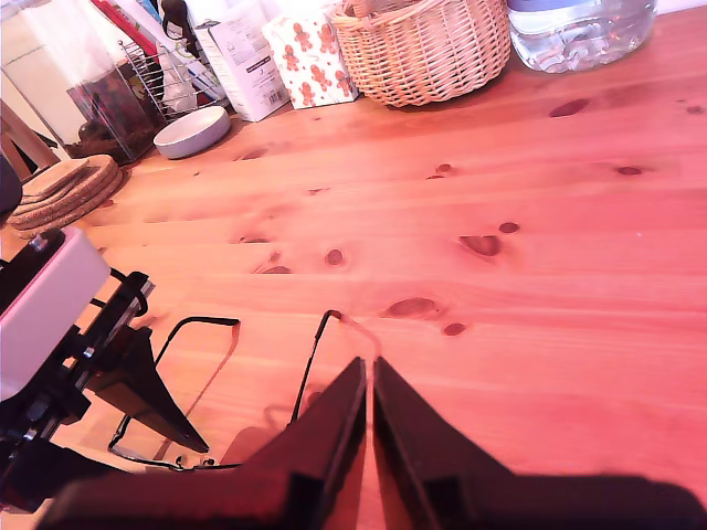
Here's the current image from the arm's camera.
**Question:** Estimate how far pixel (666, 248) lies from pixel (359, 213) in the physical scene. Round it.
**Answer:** 10 inches

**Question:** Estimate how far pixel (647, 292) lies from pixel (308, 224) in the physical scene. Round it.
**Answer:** 12 inches

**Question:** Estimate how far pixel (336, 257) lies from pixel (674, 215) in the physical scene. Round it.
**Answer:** 10 inches

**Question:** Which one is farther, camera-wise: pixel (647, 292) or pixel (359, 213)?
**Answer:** pixel (359, 213)

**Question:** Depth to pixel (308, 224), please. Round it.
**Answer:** 20 inches

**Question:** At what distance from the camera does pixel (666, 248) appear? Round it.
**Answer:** 13 inches

